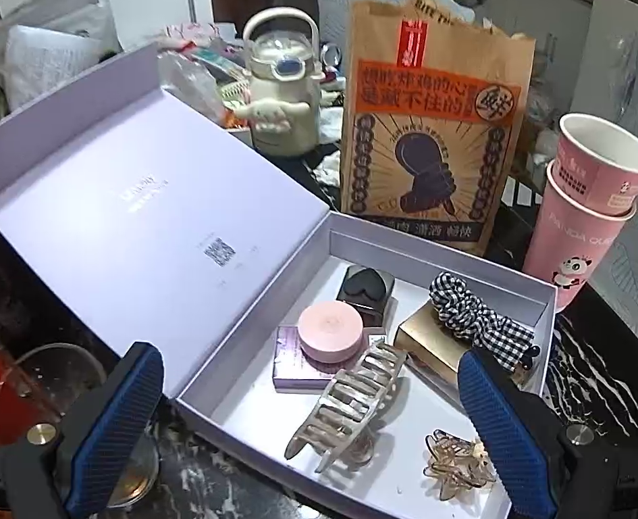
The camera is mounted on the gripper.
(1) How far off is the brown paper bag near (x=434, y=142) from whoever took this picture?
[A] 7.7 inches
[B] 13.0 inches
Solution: [B]
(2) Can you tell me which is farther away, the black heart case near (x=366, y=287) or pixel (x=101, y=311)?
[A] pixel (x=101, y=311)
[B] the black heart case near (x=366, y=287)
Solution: [B]
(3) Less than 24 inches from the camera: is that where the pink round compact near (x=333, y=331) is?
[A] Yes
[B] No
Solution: [A]
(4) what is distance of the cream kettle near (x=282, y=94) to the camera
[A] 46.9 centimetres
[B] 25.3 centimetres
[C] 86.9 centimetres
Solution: [A]
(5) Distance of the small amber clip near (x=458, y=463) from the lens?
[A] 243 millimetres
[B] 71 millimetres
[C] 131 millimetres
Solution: [A]
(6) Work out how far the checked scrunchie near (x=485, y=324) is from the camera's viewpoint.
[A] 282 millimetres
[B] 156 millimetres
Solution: [A]
